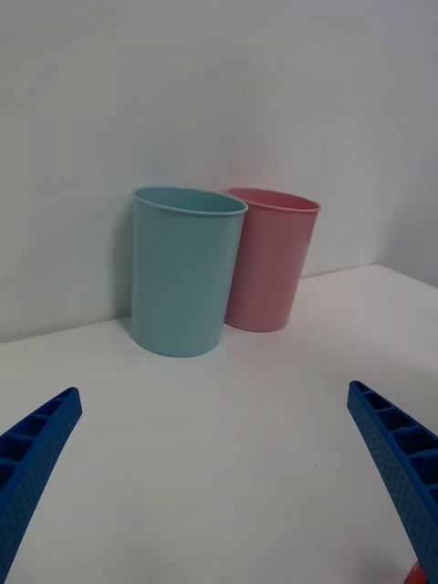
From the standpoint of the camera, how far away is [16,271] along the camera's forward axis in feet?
1.609

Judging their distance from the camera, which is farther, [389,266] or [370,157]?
[389,266]

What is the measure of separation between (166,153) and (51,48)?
191mm

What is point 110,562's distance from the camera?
0.922 feet

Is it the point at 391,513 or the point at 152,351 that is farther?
the point at 152,351

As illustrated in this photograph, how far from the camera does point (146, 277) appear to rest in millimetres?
500

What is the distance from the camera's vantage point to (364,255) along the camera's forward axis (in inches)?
40.83

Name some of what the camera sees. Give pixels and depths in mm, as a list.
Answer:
- pink bin (271, 261): 579 mm
- light blue bin (183, 274): 482 mm

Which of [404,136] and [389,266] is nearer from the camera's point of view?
[404,136]

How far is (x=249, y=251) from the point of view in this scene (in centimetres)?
57.6

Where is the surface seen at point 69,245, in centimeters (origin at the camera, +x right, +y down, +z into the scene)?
(-21.4, -7.0, 51.8)

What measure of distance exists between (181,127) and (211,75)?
88 millimetres

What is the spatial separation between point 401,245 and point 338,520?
101.1 centimetres

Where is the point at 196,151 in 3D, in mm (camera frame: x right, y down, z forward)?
(-34, -228, 575)

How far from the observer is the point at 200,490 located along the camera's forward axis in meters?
0.348

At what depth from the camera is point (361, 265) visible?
3.447ft

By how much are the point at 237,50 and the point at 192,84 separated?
0.095 meters

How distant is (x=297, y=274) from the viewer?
62.0 centimetres
